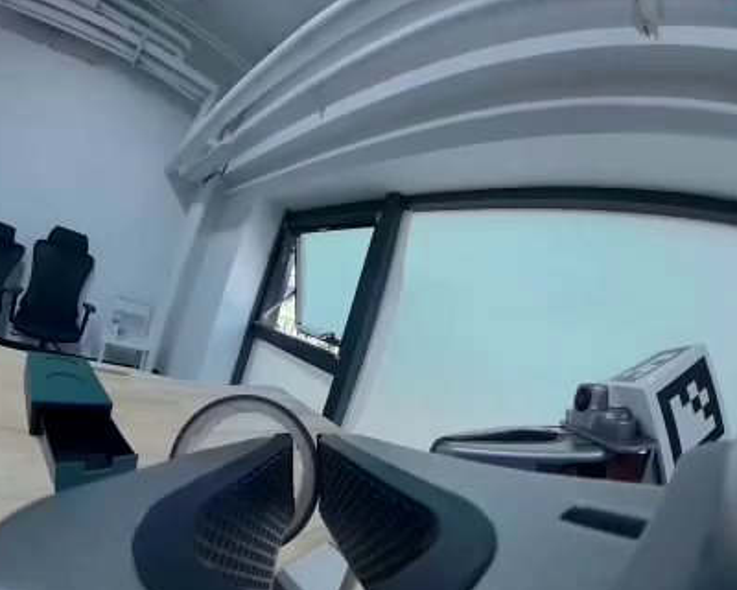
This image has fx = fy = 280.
<question>From the camera's viewpoint, is the point at (168, 233) closer in than the point at (93, 377)? Return a boolean.</question>
<answer>False</answer>
<question>The point at (107, 319): less than 1.2m from camera? Return a boolean.</question>
<answer>False</answer>
<question>Depth of the point at (93, 281) from the viewer?</question>
<answer>The camera is 1.70m from the point at (93, 281).</answer>
<question>What depth would a depth sensor at the camera report for the point at (452, 192)?</question>
<answer>1.30m, roughly.</answer>
<question>Give the depth of the point at (115, 295) relative to the camera.</question>
<answer>That's 1.88m.</answer>
<question>Could you estimate how far the point at (386, 118) is from the camera?</question>
<answer>Roughly 1.21m.</answer>
